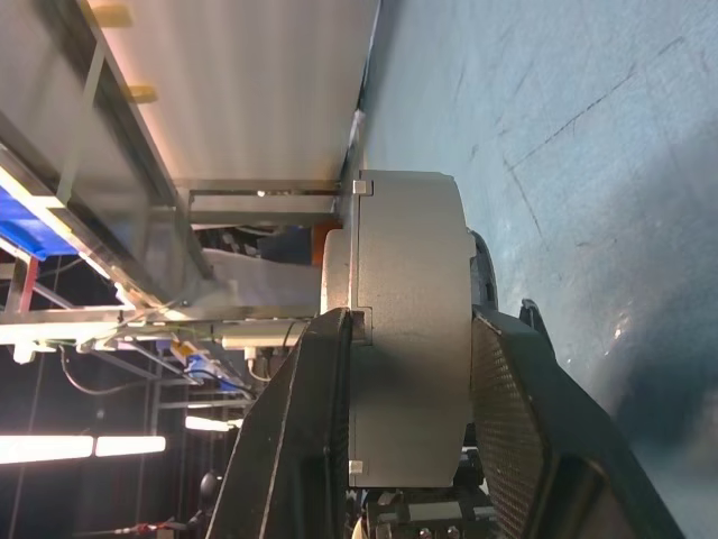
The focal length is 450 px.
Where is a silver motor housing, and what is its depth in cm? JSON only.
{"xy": [410, 326], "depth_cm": 9.0}
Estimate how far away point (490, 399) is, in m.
0.078
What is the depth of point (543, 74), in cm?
21.7
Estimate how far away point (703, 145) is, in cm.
13.3
